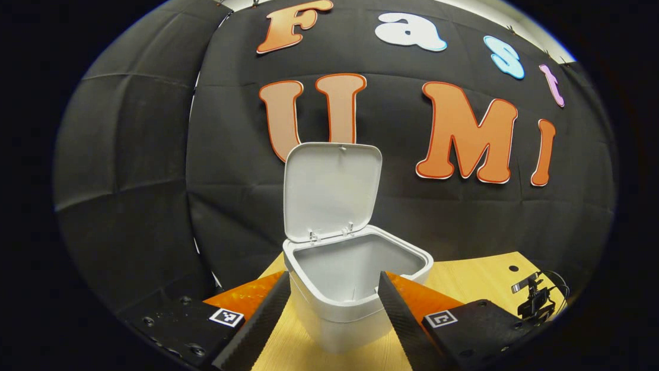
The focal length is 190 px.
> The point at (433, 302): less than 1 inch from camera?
No
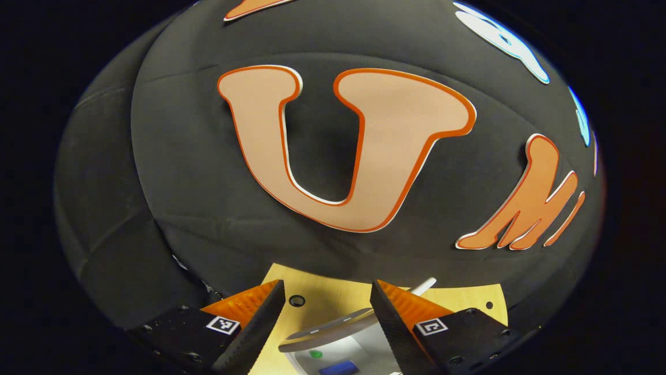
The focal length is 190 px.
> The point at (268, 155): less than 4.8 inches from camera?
No
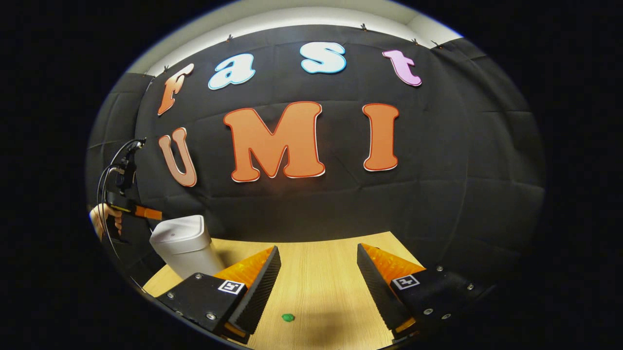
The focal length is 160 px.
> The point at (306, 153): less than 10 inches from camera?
No
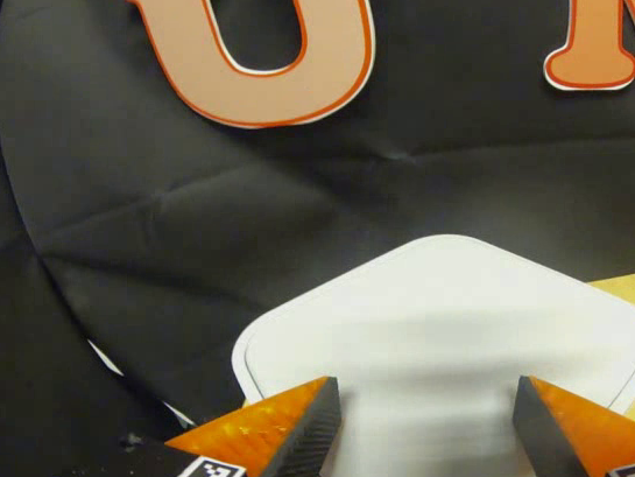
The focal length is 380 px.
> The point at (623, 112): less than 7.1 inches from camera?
No
